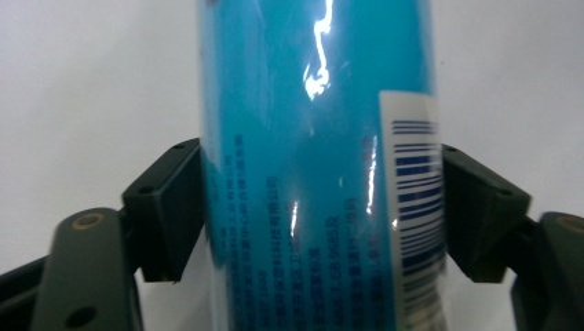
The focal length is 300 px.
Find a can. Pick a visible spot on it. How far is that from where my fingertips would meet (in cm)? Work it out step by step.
Where the fingertips would meet: pixel (305, 152), depth ≈ 10.8 cm
Can: pixel (322, 159), depth ≈ 6.2 cm
Forward = object depth - fingertip depth = 6.2 - 10.8 = -4.6 cm
Right of the fingertips ≈ 0.2 cm
Down from the fingertips ≈ 0.3 cm
Total distance = √(forward² + right² + down²) = √((-4.6)² + 0.2² + 0.3²) = 4.6 cm
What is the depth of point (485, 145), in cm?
11.3
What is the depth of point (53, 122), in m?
0.106
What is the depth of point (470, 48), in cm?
11.3
